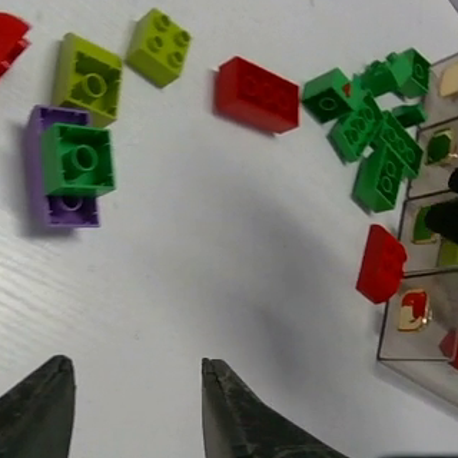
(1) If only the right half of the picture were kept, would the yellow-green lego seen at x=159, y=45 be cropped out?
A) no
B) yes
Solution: B
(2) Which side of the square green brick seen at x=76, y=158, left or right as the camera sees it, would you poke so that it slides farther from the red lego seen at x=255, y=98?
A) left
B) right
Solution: B
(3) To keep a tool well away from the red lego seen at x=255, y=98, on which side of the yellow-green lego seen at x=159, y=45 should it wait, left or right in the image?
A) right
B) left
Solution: B
